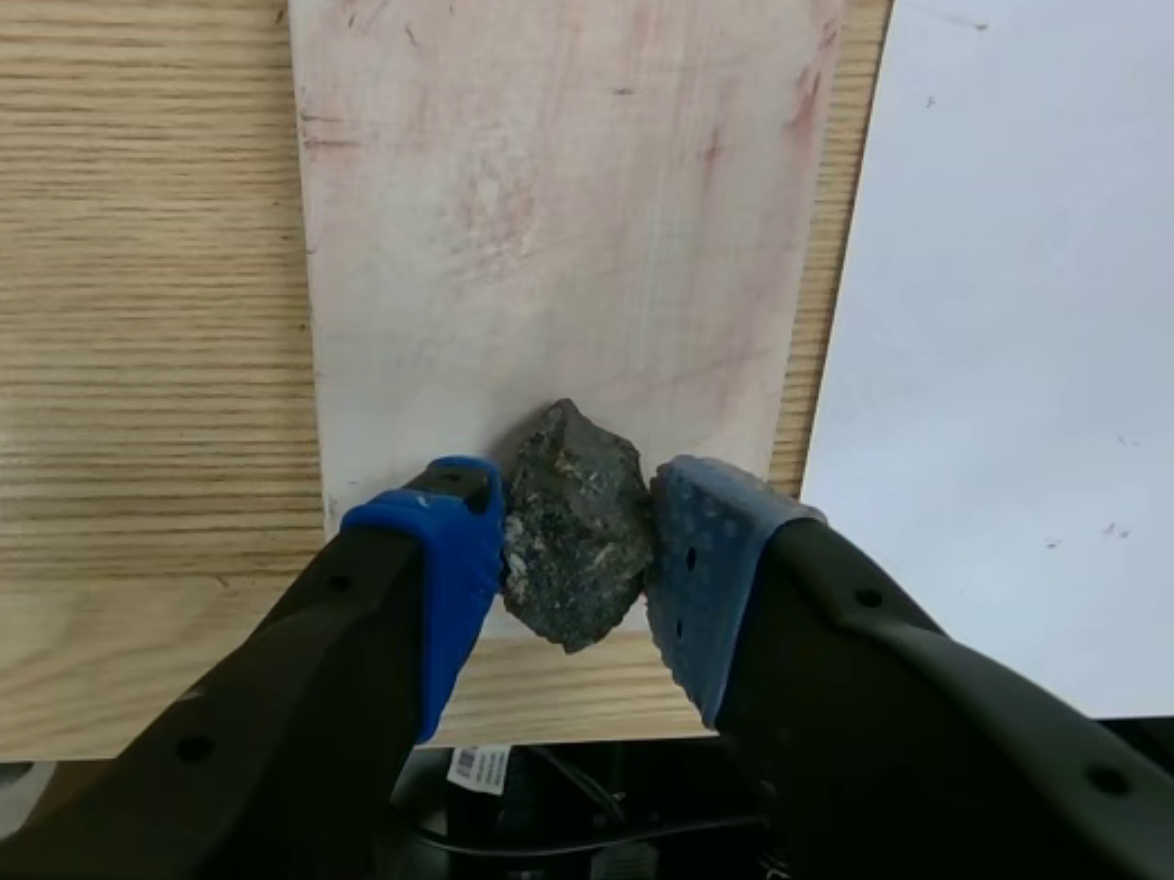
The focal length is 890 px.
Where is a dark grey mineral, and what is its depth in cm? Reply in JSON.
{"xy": [581, 512], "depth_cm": 12.6}
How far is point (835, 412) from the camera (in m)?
0.131
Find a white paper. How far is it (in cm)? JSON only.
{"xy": [999, 455], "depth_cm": 13.7}
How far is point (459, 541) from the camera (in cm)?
11.7
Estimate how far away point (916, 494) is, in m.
0.138
